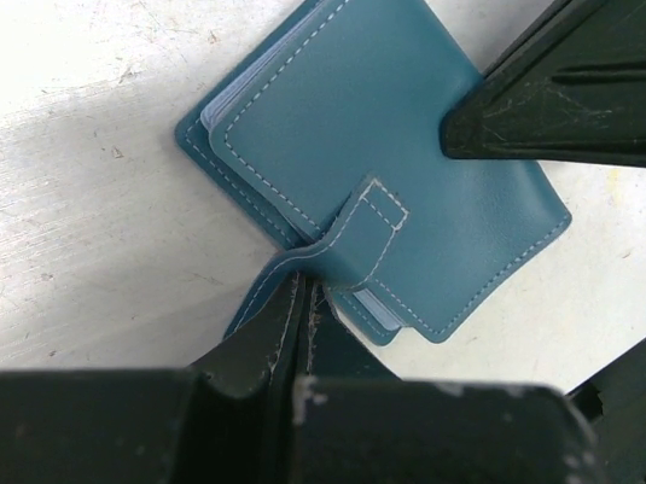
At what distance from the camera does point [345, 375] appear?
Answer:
about 75 mm
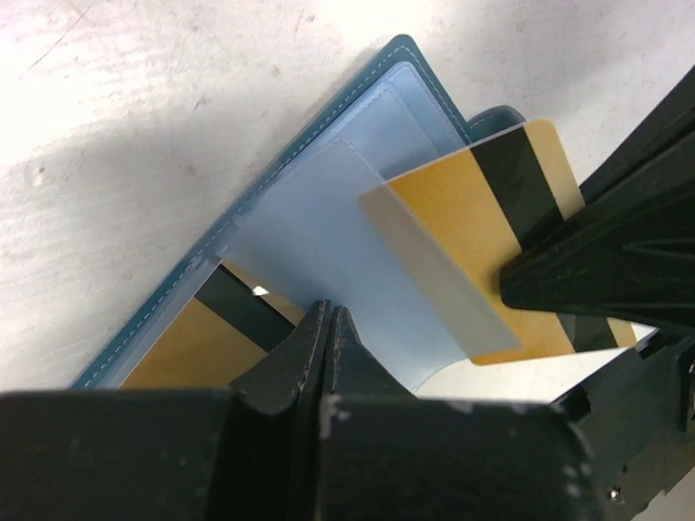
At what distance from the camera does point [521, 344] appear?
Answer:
about 141 mm
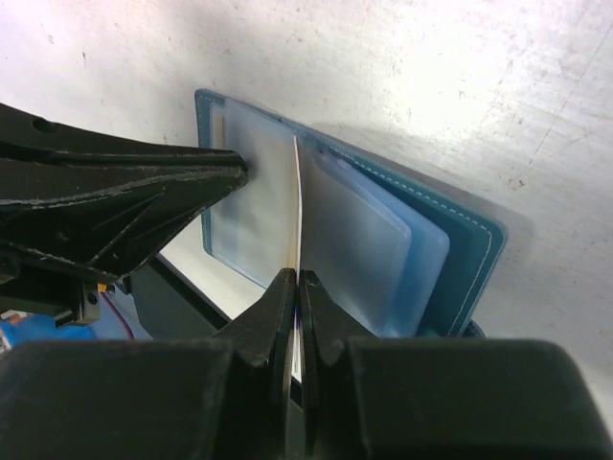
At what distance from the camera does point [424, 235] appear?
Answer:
about 108 mm
